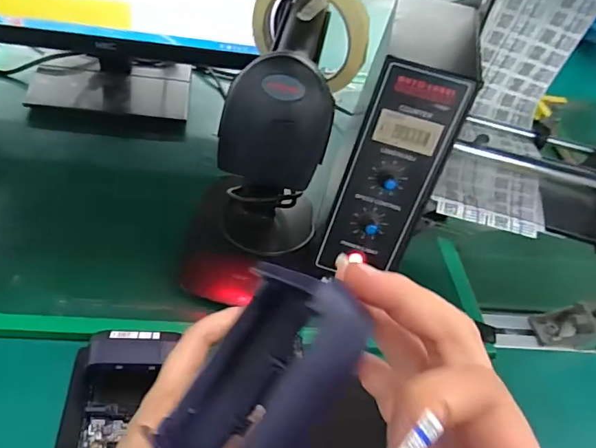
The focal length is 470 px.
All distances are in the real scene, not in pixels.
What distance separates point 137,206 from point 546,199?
38.7cm

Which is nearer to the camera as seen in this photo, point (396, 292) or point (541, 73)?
point (396, 292)

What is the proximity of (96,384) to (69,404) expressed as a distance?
0.035 meters

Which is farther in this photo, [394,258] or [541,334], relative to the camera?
[541,334]

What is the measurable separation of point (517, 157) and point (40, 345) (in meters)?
0.454

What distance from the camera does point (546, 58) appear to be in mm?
454

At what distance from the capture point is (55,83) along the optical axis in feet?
1.983

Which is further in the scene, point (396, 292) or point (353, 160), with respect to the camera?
point (353, 160)

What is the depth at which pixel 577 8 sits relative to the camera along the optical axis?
1.432 feet

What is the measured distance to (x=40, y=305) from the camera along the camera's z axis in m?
0.400

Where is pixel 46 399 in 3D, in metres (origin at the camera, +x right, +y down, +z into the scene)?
(-0.226, 0.158, 0.380)

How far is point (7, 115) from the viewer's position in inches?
22.30

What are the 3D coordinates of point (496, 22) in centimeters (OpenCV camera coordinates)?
(16.2, -16.5, 43.5)

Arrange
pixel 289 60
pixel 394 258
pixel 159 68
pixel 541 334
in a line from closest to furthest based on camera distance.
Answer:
pixel 289 60 → pixel 394 258 → pixel 541 334 → pixel 159 68

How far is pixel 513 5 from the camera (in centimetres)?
43.1

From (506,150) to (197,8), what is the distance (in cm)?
35.6

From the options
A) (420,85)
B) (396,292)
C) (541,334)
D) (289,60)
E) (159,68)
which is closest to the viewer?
(396,292)

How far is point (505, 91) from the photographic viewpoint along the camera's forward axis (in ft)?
1.523

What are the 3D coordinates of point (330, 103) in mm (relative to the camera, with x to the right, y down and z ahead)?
(18, -73, 304)

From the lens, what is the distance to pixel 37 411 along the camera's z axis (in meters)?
0.375

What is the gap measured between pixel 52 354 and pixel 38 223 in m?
0.143

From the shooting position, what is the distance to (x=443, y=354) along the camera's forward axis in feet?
0.516

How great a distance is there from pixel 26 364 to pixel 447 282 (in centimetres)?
45.4
